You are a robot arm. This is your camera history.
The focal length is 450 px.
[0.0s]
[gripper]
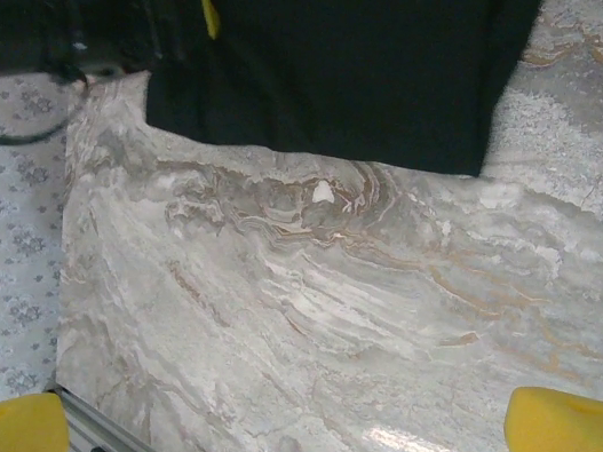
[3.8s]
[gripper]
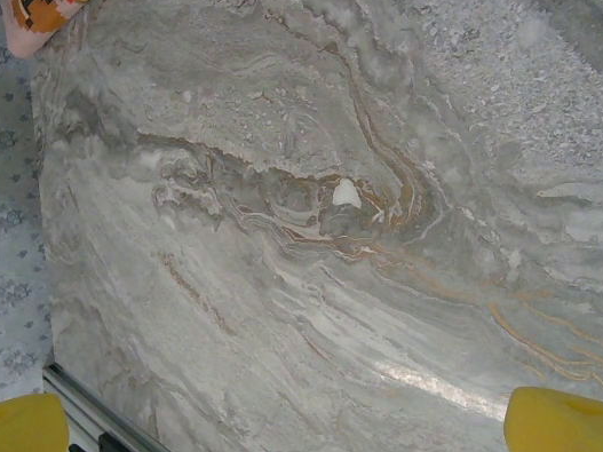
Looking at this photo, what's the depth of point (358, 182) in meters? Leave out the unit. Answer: 0.278
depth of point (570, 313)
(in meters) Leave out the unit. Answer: 0.211
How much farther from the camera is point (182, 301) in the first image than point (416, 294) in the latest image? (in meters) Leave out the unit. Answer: 0.213
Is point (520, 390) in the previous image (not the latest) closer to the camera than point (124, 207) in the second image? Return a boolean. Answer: true
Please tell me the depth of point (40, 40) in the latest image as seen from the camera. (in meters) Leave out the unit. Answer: 0.515
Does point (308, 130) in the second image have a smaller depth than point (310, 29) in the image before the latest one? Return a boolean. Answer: true
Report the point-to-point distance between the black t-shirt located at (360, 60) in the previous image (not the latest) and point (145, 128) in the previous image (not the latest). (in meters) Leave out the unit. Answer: 0.317
